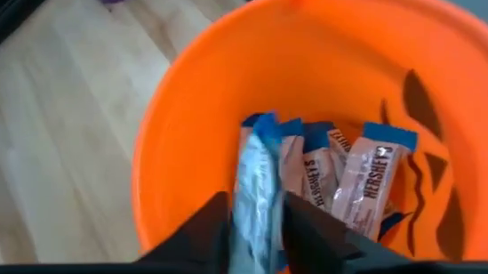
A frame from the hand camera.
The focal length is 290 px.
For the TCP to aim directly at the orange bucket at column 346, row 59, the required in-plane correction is 5 cm right and 5 cm up.
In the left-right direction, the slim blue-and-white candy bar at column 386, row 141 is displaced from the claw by 8 cm right.
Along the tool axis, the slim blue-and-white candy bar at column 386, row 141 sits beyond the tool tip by 6 cm.
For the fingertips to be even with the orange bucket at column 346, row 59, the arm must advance 6 cm.
